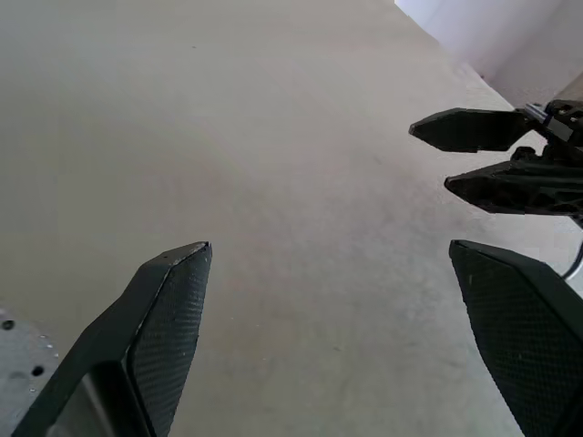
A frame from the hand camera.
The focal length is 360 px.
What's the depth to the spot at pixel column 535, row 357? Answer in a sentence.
In camera coordinates, the spot at pixel column 535, row 357 has a depth of 6.7 cm.
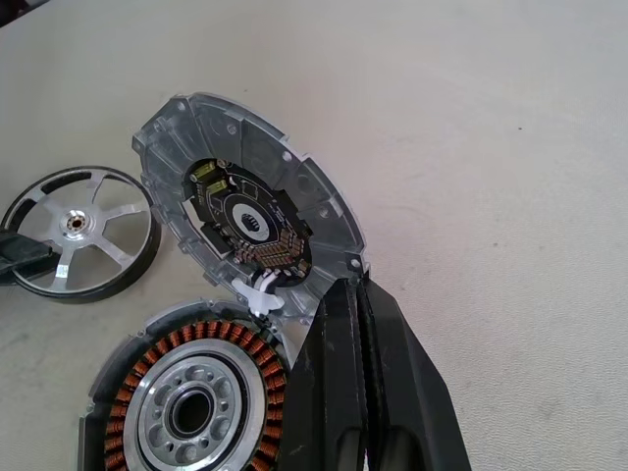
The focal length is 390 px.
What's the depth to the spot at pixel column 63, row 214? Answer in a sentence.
In camera coordinates, the spot at pixel column 63, row 214 has a depth of 22.3 cm.
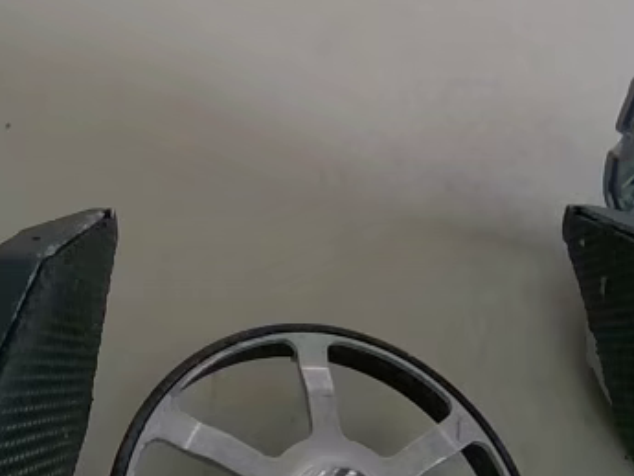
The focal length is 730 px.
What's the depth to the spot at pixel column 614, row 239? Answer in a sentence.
In camera coordinates, the spot at pixel column 614, row 239 has a depth of 9.5 cm.
